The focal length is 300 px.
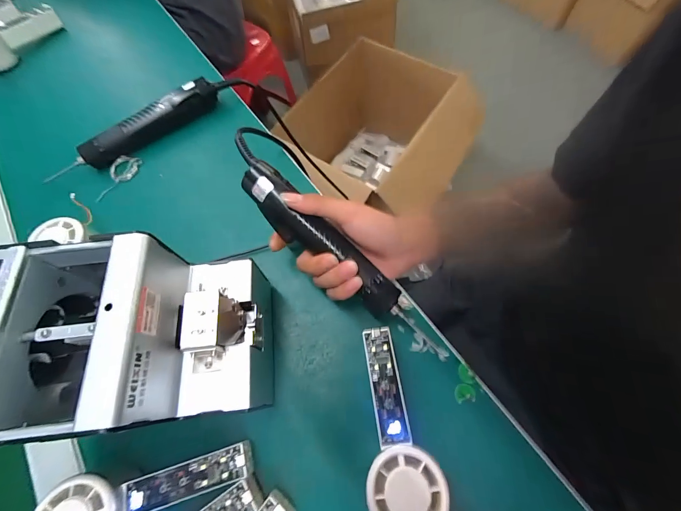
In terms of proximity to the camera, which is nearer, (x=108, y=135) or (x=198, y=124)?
(x=108, y=135)

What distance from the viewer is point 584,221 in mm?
435

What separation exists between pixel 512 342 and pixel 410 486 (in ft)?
0.92

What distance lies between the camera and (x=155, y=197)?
1.508 ft

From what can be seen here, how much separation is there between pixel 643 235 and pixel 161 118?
0.67 metres

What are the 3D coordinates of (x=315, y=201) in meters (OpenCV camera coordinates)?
(-0.024, -0.051, 0.290)

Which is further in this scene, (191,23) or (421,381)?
(191,23)

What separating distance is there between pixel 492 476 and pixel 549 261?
0.31m

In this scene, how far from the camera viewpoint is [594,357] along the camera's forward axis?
1.241 ft

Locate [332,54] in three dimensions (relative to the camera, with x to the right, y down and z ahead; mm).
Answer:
(-36, -855, 1291)

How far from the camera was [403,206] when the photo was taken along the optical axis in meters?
1.36

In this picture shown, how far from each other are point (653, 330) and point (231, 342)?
0.48m

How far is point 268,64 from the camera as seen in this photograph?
1.03 m

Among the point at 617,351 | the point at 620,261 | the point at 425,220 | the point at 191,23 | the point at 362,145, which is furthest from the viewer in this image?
the point at 362,145

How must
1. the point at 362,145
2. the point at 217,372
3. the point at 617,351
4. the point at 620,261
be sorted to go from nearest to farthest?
1. the point at 217,372
2. the point at 617,351
3. the point at 620,261
4. the point at 362,145

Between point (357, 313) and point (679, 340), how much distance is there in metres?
0.38

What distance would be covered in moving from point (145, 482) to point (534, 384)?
0.42m

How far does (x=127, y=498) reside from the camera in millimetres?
239

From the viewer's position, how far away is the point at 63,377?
25.1cm

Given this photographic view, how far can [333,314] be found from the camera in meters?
0.33

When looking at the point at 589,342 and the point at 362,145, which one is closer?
the point at 589,342

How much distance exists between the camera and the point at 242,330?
254 mm

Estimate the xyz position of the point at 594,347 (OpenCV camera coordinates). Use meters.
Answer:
(0.321, 0.116, 0.385)
